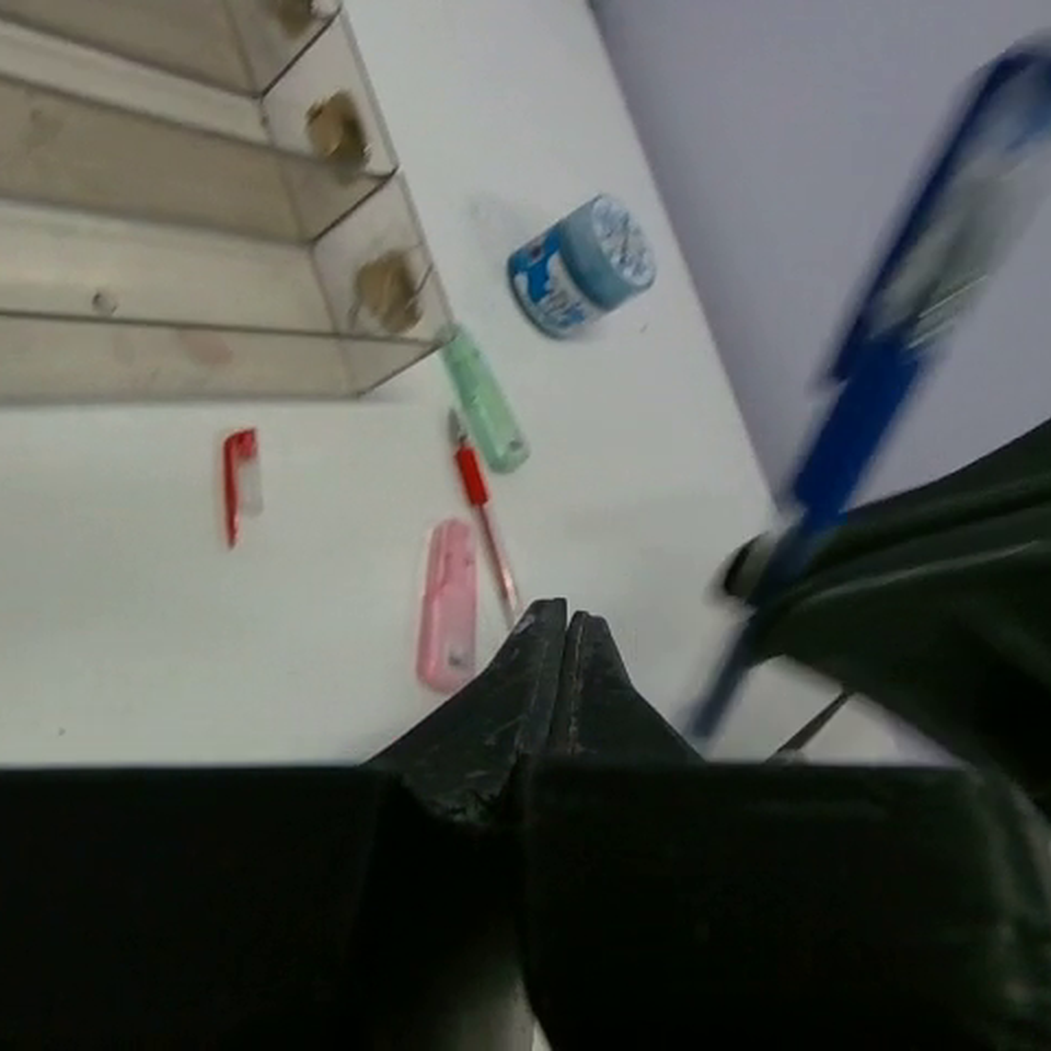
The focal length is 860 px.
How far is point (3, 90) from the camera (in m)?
0.255
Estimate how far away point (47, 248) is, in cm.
30.6
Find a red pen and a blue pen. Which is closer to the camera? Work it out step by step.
Red pen: pixel (467, 465), depth ~ 44.4 cm
Blue pen: pixel (968, 206), depth ~ 10.2 cm
Compare the depths: 10.2 < 44.4
Closer: blue pen
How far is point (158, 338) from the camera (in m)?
0.281
